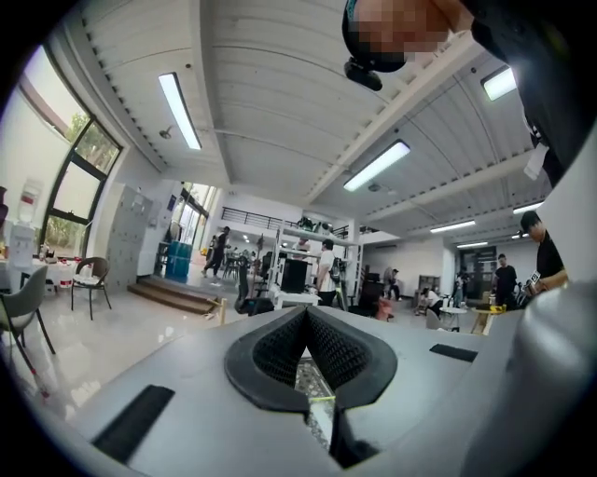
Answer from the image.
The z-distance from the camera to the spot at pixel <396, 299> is 4.49 m.
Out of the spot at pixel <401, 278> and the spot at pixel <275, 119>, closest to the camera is the spot at pixel <275, 119>.
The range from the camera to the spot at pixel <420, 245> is 4.78 m.
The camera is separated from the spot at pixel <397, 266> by 5.42 m.
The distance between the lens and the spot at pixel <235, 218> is 5.86 m.
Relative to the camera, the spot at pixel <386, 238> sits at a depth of 5.08 m.
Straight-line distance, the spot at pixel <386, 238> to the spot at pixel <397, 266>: 1.56 m.
